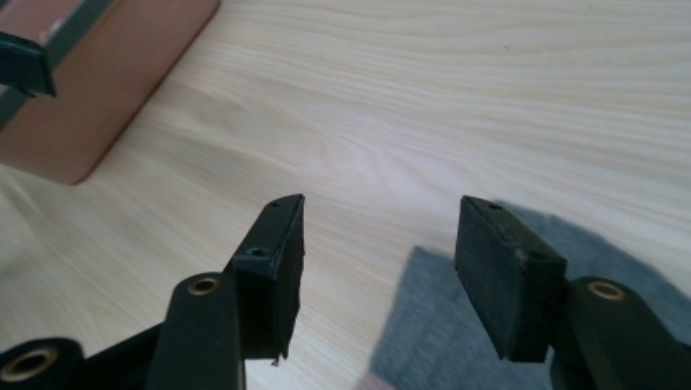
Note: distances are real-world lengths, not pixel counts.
the spot at pixel <94, 167> / the spot at pixel <296, 125> distance - 0.215 m
the spot at pixel <122, 84> / the spot at pixel <214, 234> distance - 0.184 m
the spot at pixel <513, 234> / the spot at pixel <241, 142> distance - 0.240 m
camera range gap the spot at pixel <122, 84> over the spot at pixel <296, 125> - 0.059 m
the spot at pixel <102, 247> camera distance - 0.293 m
lens-to-spot at pixel <214, 234> distance - 0.254 m
lens-to-spot at pixel <241, 142> distance - 0.281 m
sensor-to-spot at pixel <513, 234> distance - 0.076 m
